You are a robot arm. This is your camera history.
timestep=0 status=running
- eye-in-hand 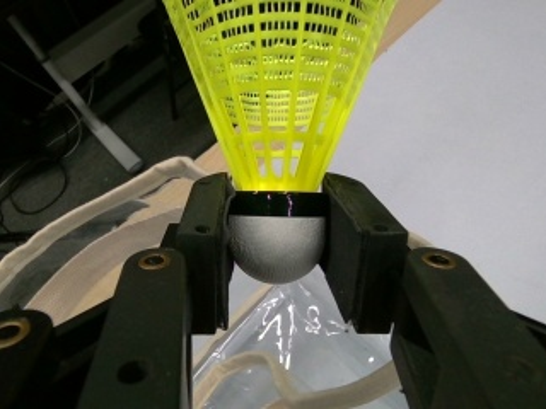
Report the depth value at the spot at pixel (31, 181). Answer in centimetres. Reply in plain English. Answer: Looks like 144.5 cm.
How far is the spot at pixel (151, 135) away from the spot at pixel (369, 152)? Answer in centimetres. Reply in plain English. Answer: About 123.0 cm, straight-line.
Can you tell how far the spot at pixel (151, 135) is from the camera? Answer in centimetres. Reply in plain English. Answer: About 146.3 cm from the camera.
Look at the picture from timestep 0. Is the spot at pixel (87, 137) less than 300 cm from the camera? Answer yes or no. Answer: Yes
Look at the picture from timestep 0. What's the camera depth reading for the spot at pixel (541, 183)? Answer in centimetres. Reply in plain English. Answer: Depth: 35.3 cm.
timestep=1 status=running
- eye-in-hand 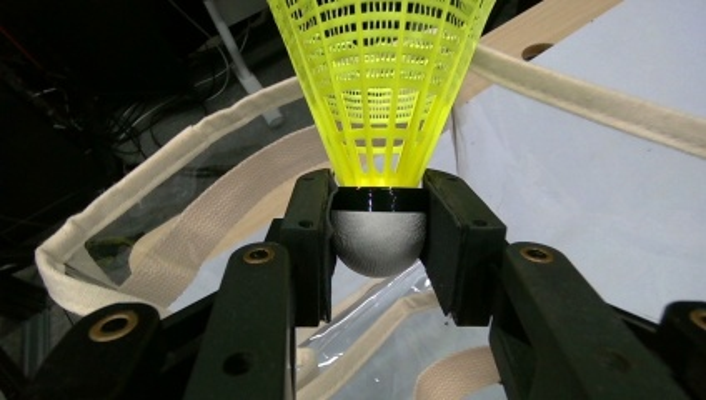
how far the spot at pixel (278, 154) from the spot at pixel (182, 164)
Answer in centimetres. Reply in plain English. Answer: roughly 5.2 cm
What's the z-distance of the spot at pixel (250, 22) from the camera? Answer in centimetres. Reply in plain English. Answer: The depth is 168.6 cm.
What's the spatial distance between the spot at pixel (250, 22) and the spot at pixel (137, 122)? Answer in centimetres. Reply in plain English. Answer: approx 68.7 cm
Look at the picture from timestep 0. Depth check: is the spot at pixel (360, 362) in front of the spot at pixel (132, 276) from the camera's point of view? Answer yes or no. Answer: No
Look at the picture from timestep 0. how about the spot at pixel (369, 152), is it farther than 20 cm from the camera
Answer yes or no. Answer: Yes
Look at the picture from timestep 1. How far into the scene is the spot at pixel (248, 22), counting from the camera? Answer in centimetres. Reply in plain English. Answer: 165.8 cm or so.
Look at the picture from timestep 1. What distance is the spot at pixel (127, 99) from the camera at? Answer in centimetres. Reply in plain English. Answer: Its depth is about 151.3 cm.
